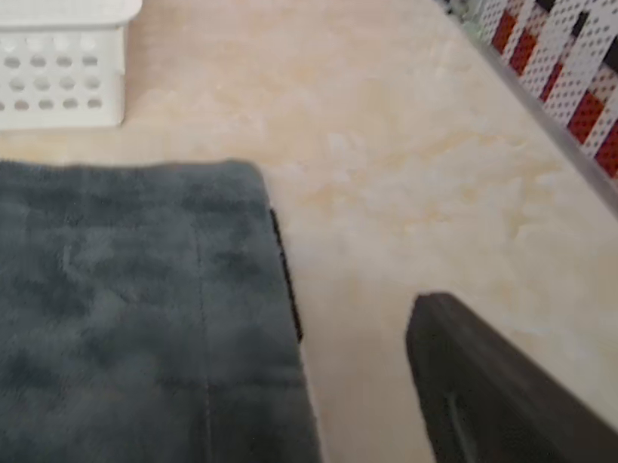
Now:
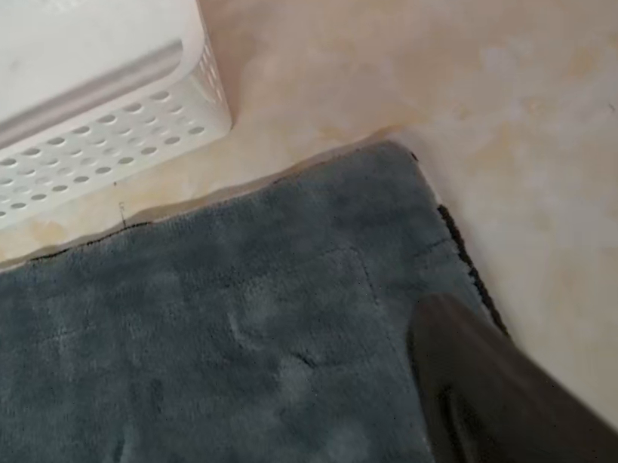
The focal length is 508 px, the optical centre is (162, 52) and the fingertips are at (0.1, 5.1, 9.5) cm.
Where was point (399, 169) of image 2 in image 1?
[249, 175]
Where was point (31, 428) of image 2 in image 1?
out of view
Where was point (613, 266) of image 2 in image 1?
[385, 289]
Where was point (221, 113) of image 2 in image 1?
[119, 104]
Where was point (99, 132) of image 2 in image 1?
[13, 60]
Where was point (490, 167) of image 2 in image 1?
[314, 205]
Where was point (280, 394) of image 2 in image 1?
[88, 317]
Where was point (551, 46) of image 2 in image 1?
[376, 145]
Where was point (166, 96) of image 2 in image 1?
[91, 44]
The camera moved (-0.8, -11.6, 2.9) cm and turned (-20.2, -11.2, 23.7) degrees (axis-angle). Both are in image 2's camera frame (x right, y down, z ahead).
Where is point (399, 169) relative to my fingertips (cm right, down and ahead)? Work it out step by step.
Same point in image 1: (249, 175)
Lens distortion: small
Without the rotation = (249, 175) rotated by (20.2, 11.2, -23.7) degrees = (360, -69)
Shift in y = -69 - 169 = -238 px
Pixels from centre = -69 - 52 = -121 px
Depth = (focal length * move down - pixels from centre * move ahead) / shift = (508 * (-11.6) - (-121) * 2.9) / (-238) = (-5892.8 - (-350.9)) / (-238) = -5541.9 / (-238) = 23.3 cm
Right of the camera ≈ 10.9 cm
Down from the camera ≈ 5.0 cm
From the fingertips = (right, down, depth) - fingertips = (10.9, 5.0, 23.3) - (0.1, 5.1, 9.5) = (10.8, -0.1, 13.8) cm
Would the fingertips close on that exact spot? no
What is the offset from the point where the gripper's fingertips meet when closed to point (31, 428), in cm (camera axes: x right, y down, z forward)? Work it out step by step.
Same point in image 1: out of view, so can't triangulate
Estimated depth ≈ 26.1 cm
Right of the camera ≈ -6.8 cm
Down from the camera ≈ 18.1 cm
From the fingertips = (right, down, depth) - fingertips = (-6.8, 18.1, 26.1) - (0.1, 5.1, 9.5) = (-6.9, 13.0, 16.6) cm
Would the fingertips close on that exact spot? no
